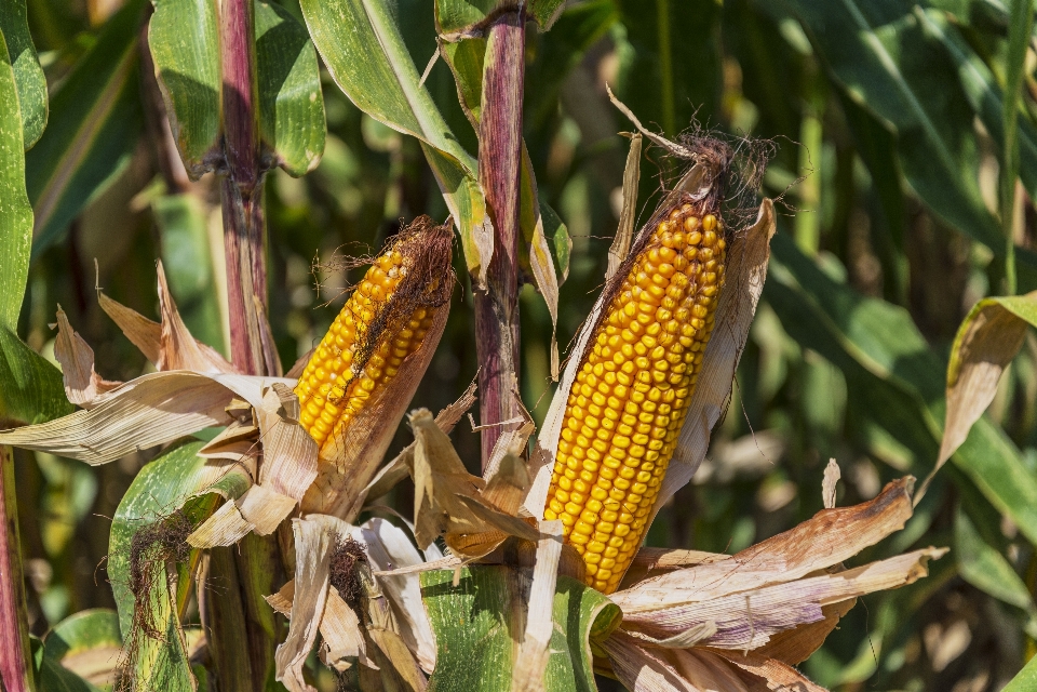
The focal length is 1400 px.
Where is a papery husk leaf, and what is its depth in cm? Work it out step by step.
Position in the image: (779, 602)
Edges: (623, 626), (945, 550)
Size in the image = sqrt((945 - 623)^2 + (626 - 550)^2) = 331 px
Physical size: about 13.3 cm
Distance = focal length * physical size / size in the image = 1400 * 13.3 / 331 = 56.3 cm
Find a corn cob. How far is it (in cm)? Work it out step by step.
Position in the image: (635, 391)
Edges: (587, 580), (694, 207)
Size in the image = sqrt((694 - 587)^2 + (580 - 207)^2) = 388 px
Physical size: about 15.6 cm
Distance = focal length * physical size / size in the image = 1400 * 15.6 / 388 = 56.3 cm
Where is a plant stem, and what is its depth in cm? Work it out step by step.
Position in the image: (504, 226)
Edges: (485, 463), (511, 12)
Size in the image = sqrt((511 - 485)^2 + (463 - 12)^2) = 452 px
Physical size: about 18.6 cm
Distance = focal length * physical size / size in the image = 1400 * 18.6 / 452 = 57.6 cm
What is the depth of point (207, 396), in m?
0.630
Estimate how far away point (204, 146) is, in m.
0.633
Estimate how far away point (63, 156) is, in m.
0.782
